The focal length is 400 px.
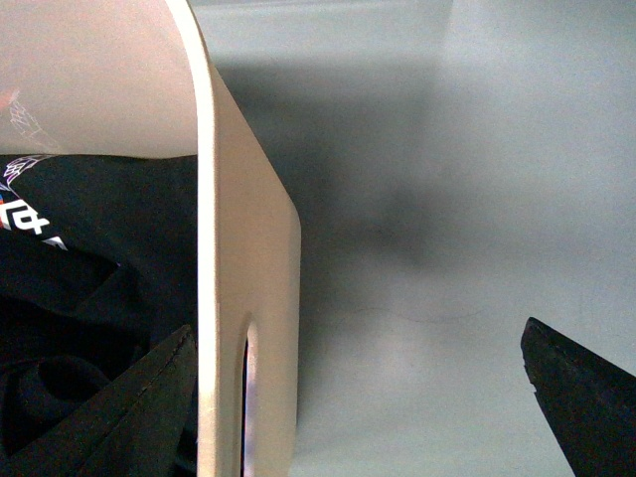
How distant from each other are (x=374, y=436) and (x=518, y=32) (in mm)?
317

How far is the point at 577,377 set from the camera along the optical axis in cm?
8.1

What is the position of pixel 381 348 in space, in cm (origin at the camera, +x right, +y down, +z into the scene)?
(4.6, 7.7, 29.1)

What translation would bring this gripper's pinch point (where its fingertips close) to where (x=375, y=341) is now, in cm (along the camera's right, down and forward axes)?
(3.4, 5.0, 19.1)

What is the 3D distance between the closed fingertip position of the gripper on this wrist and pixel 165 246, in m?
0.151

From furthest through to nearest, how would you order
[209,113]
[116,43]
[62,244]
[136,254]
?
1. [62,244]
2. [136,254]
3. [116,43]
4. [209,113]

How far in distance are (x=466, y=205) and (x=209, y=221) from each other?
25.2 cm

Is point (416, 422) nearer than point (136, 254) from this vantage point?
No

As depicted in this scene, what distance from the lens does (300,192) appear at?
0.297m

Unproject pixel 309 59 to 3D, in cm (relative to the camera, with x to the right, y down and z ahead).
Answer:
(-0.7, -14.0, 29.8)

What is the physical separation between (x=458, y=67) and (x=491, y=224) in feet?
0.390

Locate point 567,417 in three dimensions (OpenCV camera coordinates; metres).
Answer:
(0.054, 0.038, 0.085)

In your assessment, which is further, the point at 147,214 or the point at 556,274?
the point at 556,274

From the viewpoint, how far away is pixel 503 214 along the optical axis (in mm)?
288

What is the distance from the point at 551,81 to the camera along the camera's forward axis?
28.7 cm

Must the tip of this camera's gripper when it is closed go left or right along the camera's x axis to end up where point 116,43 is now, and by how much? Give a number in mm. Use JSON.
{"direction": "left", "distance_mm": 76}

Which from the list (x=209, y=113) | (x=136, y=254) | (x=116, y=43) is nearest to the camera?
(x=209, y=113)

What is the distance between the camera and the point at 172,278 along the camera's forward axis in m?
0.214

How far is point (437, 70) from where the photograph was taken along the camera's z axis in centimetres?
29.2

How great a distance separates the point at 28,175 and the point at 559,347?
27.6 cm

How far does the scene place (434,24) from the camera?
0.293 m

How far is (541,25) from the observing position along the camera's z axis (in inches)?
11.35

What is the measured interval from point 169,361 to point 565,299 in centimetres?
29.1

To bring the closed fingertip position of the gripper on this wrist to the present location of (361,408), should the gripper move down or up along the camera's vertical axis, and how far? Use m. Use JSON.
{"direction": "down", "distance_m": 0.100}

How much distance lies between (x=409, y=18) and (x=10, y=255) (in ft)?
1.057

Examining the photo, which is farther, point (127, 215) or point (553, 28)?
point (553, 28)

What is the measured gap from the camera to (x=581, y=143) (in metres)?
0.285
